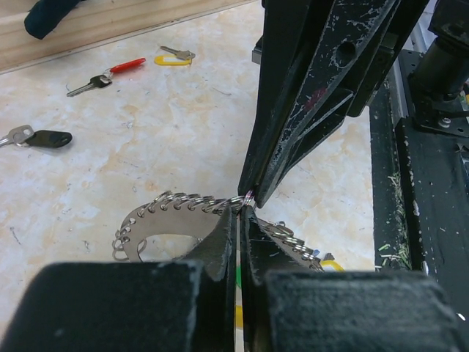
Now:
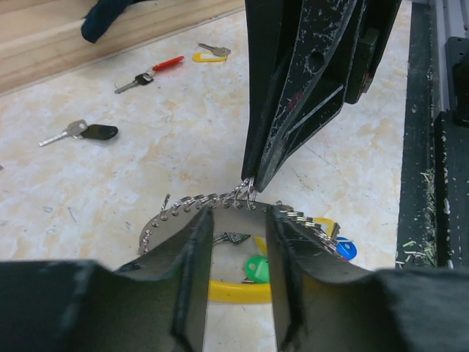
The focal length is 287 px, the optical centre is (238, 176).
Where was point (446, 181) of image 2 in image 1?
[413, 184]
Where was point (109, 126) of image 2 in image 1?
[61, 132]
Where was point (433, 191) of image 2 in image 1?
[401, 193]
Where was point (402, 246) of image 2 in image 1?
[378, 249]
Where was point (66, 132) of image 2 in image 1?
[7, 139]
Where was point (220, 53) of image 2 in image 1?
[184, 56]
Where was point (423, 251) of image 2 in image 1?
[398, 253]
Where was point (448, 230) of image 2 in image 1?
[420, 232]
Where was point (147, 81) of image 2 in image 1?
[105, 84]
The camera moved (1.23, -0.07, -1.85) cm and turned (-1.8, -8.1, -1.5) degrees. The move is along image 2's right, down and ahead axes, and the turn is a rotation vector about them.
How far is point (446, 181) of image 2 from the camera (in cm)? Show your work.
In image 1: (413, 184)
Lens distortion: small
Corrected for the turn = (413, 184) rotated by (1.8, 8.1, 1.5) degrees = (474, 181)
Disparity in x = 474 - 446 = 28 px
Pixels from centre = 474 - 238 = 236 px
Depth = (focal length · move right - pixels from centre · move ahead) / disparity = (287 · 1.23 - 236 · (-1.85)) / 28 = (353.01 - (-436.6)) / 28 = 789.61 / 28 = 28.2 cm
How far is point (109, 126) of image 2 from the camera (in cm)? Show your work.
In image 1: (61, 132)
Lens distortion: small
Corrected for the turn = (61, 132) rotated by (1.8, 8.1, 1.5) degrees = (113, 122)
Disparity in x = 113 - 109 = 4 px, too small to triangulate
Depth ≈ 31.9 cm
